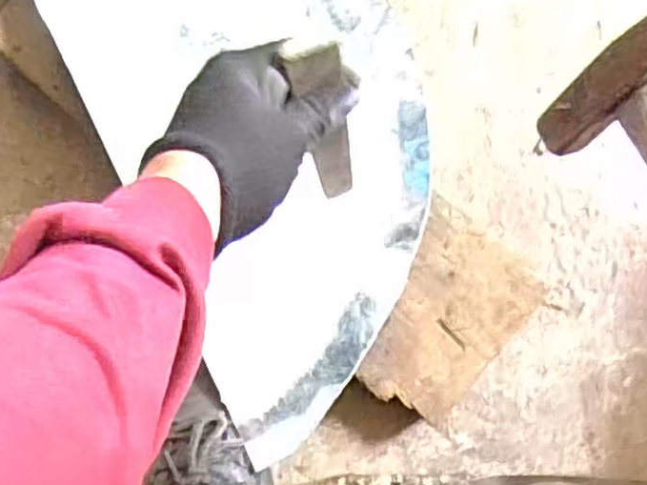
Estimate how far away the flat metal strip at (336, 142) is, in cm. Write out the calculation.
Endpoints: (289, 42), (344, 193)
Real span ≈ 10.4 cm
Span in pixels = √((344 − 289)² + (193 − 42)²) = 161 px
Focal length ≈ 720 px
Distance = focal length × real span / span in pixels = 720 × 10.4 / 161 = 46.5 cm
